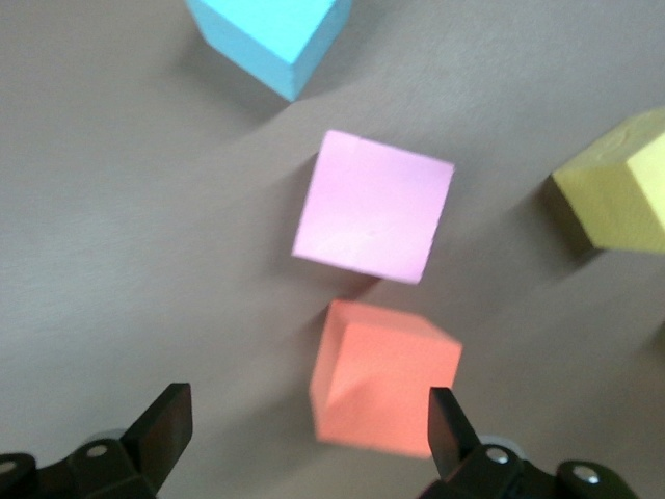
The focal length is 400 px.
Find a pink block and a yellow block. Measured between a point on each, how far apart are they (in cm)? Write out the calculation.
Pink block: at (375, 202), depth ≈ 18.9 cm
Yellow block: at (613, 184), depth ≈ 21.8 cm
Difference in the image plane ≈ 13.3 cm
Depth difference = 21.8 - 18.9 = 2.9 cm
Straight-line distance = √(difference in the image plane² + depth difference²) = √(13.3² + 2.9²) = 13.6 cm
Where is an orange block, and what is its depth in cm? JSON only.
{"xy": [381, 358], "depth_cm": 19.6}
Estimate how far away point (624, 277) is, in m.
0.272
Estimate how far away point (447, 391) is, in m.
0.142
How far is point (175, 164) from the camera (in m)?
0.236
